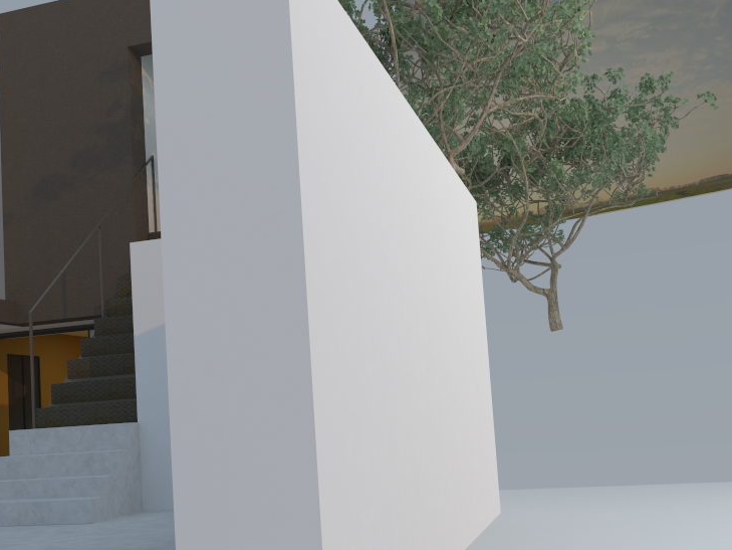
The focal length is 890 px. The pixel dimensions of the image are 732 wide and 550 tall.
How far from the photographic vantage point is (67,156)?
1026 centimetres

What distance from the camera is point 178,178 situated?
288cm

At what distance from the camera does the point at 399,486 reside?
3.59 metres

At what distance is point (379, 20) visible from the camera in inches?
360

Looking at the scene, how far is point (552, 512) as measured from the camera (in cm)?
1155

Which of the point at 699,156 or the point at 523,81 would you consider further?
the point at 699,156

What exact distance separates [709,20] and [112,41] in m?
13.5

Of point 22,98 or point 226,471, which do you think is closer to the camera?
point 226,471

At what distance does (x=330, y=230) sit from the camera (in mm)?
3029

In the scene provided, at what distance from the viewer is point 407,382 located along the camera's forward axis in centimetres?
393

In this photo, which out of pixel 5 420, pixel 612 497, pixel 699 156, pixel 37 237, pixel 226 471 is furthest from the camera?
pixel 699 156

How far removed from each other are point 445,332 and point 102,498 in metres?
3.21

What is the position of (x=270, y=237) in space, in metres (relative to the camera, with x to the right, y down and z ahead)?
(-0.30, -0.11, 2.76)

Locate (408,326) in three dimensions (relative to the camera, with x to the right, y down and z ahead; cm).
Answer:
(19, 24, 407)

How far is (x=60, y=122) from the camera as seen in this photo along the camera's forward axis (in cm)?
1034

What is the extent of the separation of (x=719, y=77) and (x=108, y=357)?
15.1 meters

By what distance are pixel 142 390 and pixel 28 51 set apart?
210 inches

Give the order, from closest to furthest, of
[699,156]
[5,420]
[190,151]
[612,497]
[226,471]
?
[226,471] < [190,151] < [5,420] < [612,497] < [699,156]

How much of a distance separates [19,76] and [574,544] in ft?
26.9

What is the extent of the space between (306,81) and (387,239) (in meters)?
1.05

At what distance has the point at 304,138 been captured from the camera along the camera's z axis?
112 inches

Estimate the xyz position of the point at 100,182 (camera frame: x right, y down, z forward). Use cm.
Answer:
(-302, -105, 1009)

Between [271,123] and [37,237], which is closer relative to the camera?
[271,123]
